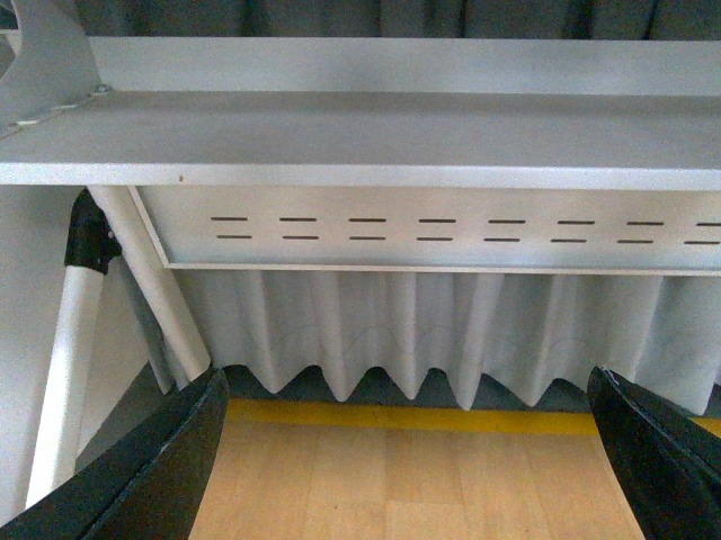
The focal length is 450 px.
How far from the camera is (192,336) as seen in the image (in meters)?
0.668

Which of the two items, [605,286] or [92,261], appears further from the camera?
[605,286]

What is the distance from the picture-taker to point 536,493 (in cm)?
67.6

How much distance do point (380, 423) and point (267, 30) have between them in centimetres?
61.3

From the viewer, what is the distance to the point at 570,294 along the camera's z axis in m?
0.684

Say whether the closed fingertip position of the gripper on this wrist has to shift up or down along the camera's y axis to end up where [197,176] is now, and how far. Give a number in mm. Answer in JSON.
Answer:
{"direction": "up", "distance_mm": 106}

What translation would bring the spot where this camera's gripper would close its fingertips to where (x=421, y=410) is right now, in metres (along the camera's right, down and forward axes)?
(0.100, 0.215, 0.692)

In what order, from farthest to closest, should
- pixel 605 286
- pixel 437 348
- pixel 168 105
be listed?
pixel 437 348, pixel 605 286, pixel 168 105

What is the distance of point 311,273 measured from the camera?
678 millimetres

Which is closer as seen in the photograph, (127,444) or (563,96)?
(127,444)

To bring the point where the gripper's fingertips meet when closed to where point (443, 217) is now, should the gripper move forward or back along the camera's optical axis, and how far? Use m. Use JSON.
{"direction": "forward", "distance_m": 0.454}

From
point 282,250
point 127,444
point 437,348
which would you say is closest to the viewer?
point 127,444

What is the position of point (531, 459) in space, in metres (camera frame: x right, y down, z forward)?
(0.276, 0.295, 0.719)

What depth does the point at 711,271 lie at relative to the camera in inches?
24.69

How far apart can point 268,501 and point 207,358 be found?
0.239m

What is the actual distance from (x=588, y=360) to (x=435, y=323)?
0.263 m

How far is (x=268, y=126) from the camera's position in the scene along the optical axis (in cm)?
45.1

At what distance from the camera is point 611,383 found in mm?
91

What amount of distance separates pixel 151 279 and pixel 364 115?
331 millimetres

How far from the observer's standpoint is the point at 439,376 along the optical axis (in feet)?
2.590

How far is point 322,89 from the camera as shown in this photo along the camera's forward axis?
0.533 m

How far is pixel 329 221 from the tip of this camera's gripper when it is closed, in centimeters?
47.4

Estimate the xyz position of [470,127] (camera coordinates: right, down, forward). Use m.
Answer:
(0.111, -0.150, 0.451)

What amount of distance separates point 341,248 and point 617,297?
419 mm

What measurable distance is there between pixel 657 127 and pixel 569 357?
420 millimetres

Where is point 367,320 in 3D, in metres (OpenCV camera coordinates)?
(0.013, 0.072, 0.750)
